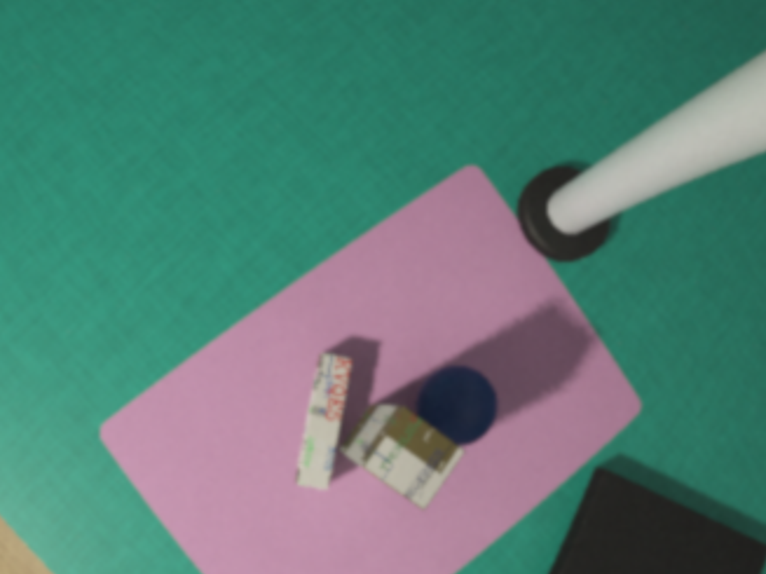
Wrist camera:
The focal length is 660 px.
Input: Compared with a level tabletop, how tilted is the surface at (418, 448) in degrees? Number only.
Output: 0
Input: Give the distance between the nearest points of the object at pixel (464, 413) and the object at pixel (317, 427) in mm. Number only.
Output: 57
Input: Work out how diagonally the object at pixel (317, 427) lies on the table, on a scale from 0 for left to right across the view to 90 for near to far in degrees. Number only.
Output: 79
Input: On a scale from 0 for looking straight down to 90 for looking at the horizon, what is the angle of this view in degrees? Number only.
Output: 14
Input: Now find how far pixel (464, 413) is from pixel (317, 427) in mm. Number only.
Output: 116
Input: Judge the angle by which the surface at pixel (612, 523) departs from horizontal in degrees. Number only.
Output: 0
